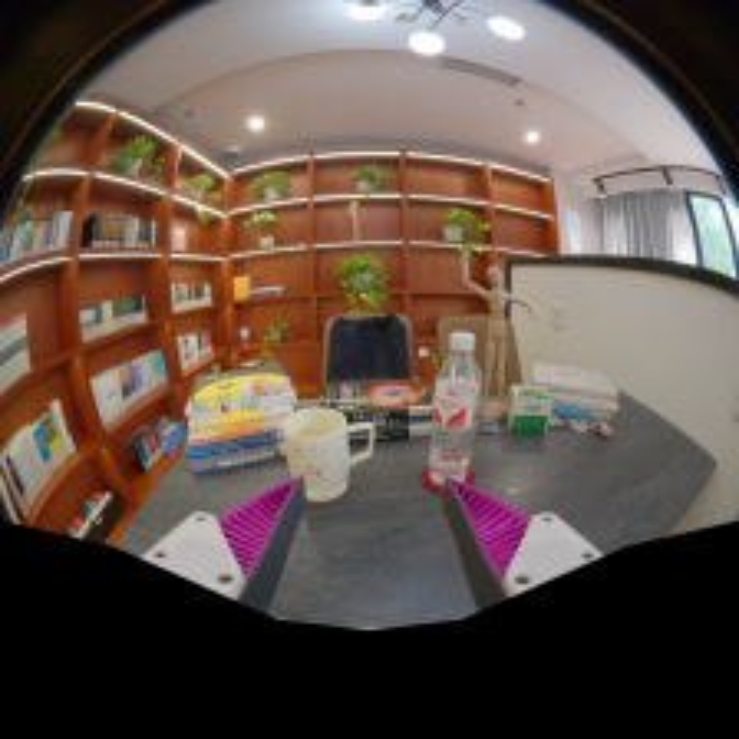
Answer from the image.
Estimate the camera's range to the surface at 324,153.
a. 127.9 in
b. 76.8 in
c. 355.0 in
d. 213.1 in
b.
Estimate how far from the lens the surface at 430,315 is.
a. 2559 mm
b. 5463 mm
a.
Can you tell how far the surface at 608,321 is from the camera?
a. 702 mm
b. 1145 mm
a.
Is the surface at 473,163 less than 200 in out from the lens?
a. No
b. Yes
b.
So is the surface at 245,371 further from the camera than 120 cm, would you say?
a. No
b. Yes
a.
